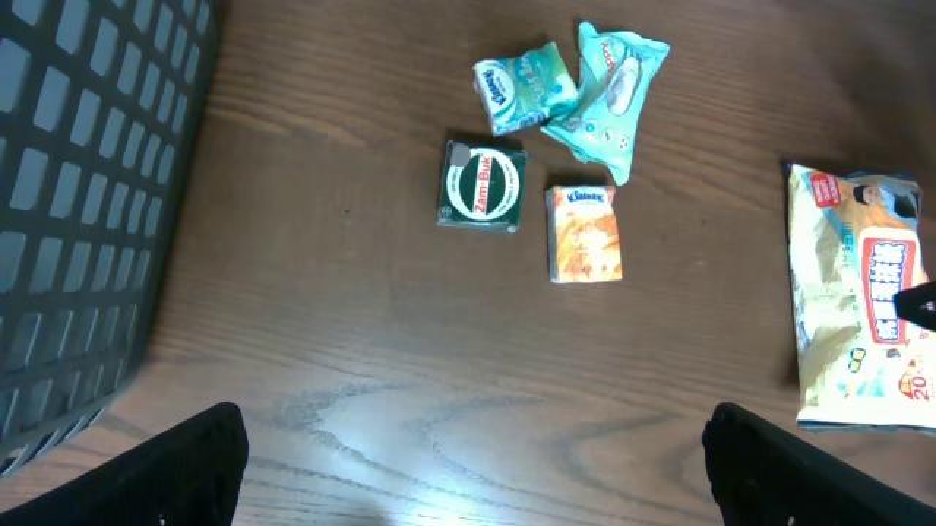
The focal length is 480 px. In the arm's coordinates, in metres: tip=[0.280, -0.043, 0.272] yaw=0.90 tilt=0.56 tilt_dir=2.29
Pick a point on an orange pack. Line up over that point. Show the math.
Orange pack: at (582, 224)
Where the gripper would land: (430, 339)
Offset right in the picture: about 0.112 m
Offset up in the picture: about 0.089 m
Picture right, in the arm's axes = (cos(yaw), sin(yaw)) = (cos(0.90), sin(0.90)) = (0.622, 0.783)
Picture up, in the arm's axes = (-sin(yaw), cos(yaw)) = (-0.783, 0.622)
Move = offset right * picture right + offset up * picture up = 0.112 * (0.622, 0.783) + 0.089 * (-0.783, 0.622) = (0.000, 0.143) m
Goal = tip + move = (0.280, -0.043) + (0.000, 0.143) = (0.280, 0.100) m
Distance to move = sqrt(0.000^2 + 0.143^2) = 0.143 m
Lined up already (within 0.02 m)? 0.143 >= 0.02, so no
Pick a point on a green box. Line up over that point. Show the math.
Green box: at (486, 168)
Where the gripper would land: (430, 339)
Offset right in the picture: about 0.040 m
Offset up in the picture: about 0.131 m
Picture right, in the arm's axes = (cos(yaw), sin(yaw)) = (cos(0.90), sin(0.90)) = (0.622, 0.783)
Picture up, in the arm's axes = (-sin(yaw), cos(yaw)) = (-0.783, 0.622)
Move = offset right * picture right + offset up * picture up = 0.040 * (0.622, 0.783) + 0.131 * (-0.783, 0.622) = (-0.078, 0.113) m
Goal = tip + move = (0.280, -0.043) + (-0.078, 0.113) = (0.202, 0.070) m
Distance to move = sqrt((-0.078)^2 + 0.113^2) = 0.137 m
Lined up already (within 0.02 m)? 0.137 >= 0.02, so no
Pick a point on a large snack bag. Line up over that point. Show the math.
Large snack bag: at (866, 351)
Where the gripper would land: (430, 339)
Offset right in the picture: about 0.344 m
Offset up in the picture: about -0.006 m
Picture right, in the arm's axes = (cos(yaw), sin(yaw)) = (cos(0.90), sin(0.90)) = (0.622, 0.783)
Picture up, in the arm's axes = (-sin(yaw), cos(yaw)) = (-0.783, 0.622)
Move = offset right * picture right + offset up * picture up = 0.344 * (0.622, 0.783) + (-0.006) * (-0.783, 0.622) = (0.219, 0.266) m
Goal = tip + move = (0.280, -0.043) + (0.219, 0.266) = (0.499, 0.223) m
Distance to move = sqrt(0.219^2 + 0.266^2) = 0.345 m
Lined up already (within 0.02 m)? 0.345 >= 0.02, so no
